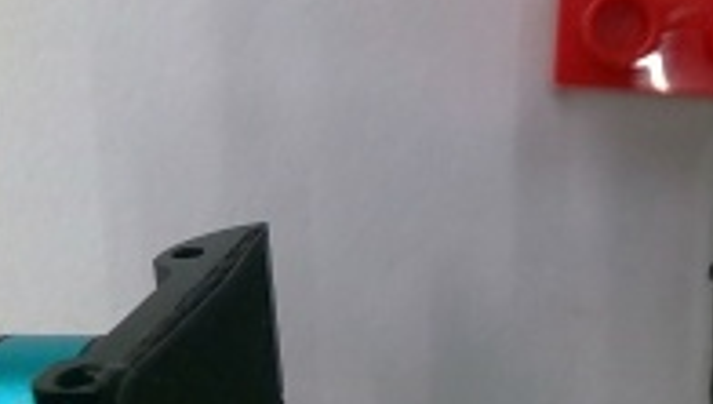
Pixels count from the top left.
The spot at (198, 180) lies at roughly 6.5 inches from the camera.
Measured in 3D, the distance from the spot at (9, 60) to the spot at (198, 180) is 1.8 inches.
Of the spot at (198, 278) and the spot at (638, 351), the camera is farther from the spot at (638, 351).
